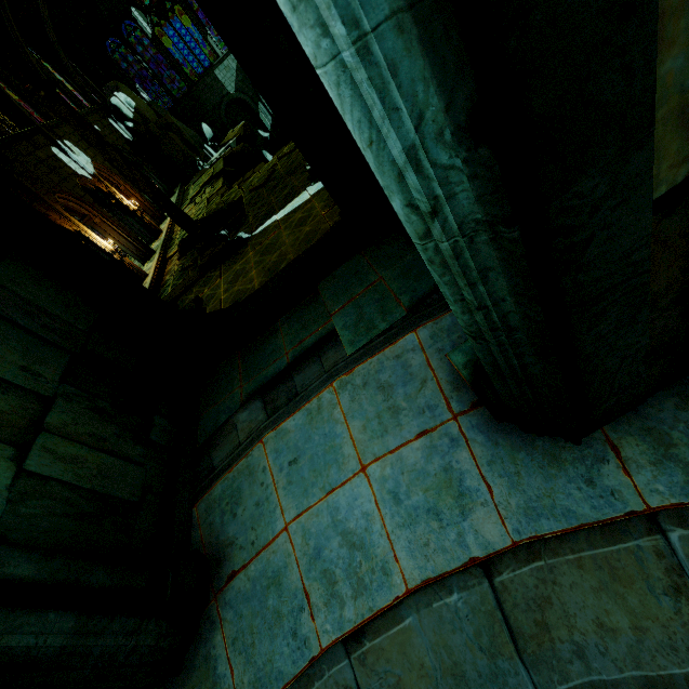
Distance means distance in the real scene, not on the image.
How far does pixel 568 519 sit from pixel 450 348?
1.54 meters

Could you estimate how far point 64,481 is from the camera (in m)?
3.12

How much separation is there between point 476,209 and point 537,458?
1897mm

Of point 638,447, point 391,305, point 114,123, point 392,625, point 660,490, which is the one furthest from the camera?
point 114,123

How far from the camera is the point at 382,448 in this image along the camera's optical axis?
2965 millimetres

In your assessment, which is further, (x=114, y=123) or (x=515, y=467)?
(x=114, y=123)

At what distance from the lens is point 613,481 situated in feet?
6.55

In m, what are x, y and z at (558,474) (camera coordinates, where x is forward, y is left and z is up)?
(2.16, -1.34, -0.81)

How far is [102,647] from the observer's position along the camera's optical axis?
2447 mm

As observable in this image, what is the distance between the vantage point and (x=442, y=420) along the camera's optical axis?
9.19 feet

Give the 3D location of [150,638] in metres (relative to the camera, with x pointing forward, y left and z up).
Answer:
(2.68, 1.50, -2.28)

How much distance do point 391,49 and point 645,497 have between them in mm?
2419

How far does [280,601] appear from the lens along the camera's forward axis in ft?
8.88

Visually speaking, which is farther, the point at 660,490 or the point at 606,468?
the point at 606,468

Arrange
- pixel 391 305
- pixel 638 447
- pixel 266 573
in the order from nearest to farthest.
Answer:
pixel 638 447
pixel 266 573
pixel 391 305

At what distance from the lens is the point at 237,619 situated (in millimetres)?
2829

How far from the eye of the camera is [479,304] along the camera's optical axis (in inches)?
55.6

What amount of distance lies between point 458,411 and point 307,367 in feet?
6.38

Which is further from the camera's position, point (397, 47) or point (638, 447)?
point (638, 447)

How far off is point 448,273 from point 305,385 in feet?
9.42

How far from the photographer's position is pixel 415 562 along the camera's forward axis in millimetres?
2331

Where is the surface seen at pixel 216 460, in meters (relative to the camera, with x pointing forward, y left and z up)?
(4.12, 1.51, -1.38)

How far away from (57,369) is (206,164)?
31.4 meters
